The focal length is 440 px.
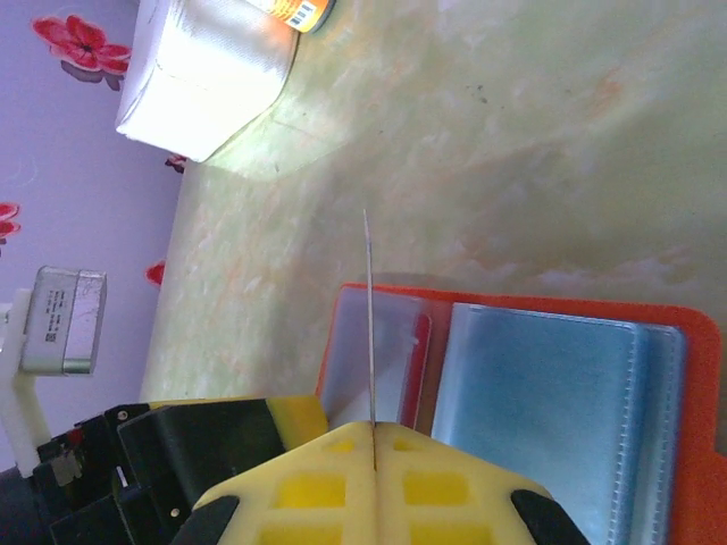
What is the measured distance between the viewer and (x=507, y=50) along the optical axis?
169 millimetres

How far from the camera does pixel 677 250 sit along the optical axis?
0.109 metres

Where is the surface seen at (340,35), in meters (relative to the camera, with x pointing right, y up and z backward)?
(-0.018, 0.157, -0.291)

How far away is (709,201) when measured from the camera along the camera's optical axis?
10.6 centimetres

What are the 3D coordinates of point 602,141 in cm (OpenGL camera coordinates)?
(7.0, 3.9, -13.1)

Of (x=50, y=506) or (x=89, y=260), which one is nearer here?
(x=50, y=506)

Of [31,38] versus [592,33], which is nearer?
[592,33]

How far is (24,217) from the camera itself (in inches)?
21.83

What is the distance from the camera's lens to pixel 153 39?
34.3 centimetres

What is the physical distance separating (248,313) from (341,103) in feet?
0.515

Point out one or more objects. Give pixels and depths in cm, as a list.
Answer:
- open card holder [693,341]: 10.1 cm

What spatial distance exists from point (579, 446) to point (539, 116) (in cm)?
10.6

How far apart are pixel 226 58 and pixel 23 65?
42.8cm

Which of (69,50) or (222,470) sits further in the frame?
(69,50)

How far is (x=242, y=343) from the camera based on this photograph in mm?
313

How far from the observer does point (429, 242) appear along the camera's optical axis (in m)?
0.182

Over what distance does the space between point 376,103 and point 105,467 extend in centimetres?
20.4

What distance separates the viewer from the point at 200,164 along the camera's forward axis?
0.525 metres
